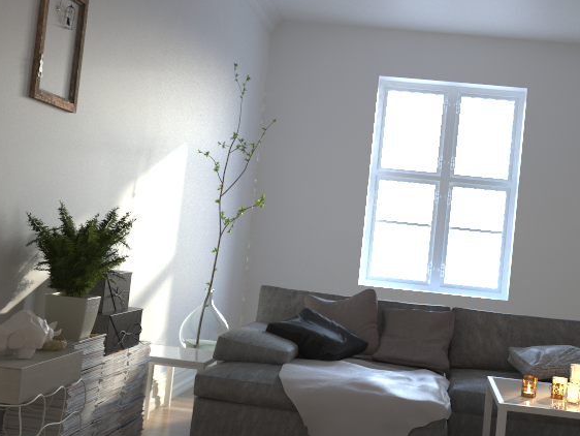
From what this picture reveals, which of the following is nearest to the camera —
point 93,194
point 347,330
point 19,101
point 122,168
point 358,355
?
point 19,101

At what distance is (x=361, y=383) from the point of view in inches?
154

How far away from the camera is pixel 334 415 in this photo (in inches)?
150

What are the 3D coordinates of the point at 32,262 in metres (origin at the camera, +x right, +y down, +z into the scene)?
(-0.97, 0.17, 3.52)

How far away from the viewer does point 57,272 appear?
3.41 m

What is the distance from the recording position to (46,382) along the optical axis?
2987 millimetres

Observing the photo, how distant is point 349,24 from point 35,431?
4.89m

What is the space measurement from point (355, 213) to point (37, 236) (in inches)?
169

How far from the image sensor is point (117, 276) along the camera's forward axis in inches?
139

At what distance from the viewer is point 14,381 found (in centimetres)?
280

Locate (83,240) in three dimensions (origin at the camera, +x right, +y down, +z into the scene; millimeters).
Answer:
(-737, 78, 3329)

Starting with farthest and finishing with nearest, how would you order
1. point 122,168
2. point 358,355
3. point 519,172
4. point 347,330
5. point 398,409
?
point 519,172
point 358,355
point 347,330
point 122,168
point 398,409

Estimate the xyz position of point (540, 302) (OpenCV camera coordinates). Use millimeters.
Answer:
(1988, 669, 7177)

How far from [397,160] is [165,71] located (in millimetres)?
3174

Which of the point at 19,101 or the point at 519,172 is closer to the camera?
the point at 19,101

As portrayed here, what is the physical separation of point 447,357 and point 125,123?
2.04 m

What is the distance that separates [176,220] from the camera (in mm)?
5398

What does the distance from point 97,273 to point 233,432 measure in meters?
0.94

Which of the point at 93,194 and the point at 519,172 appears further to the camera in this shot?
the point at 519,172

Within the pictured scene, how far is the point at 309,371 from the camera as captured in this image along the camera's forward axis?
409 centimetres

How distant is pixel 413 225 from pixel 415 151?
24.5 inches

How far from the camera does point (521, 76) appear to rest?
725 centimetres

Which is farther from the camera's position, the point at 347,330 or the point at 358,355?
the point at 358,355
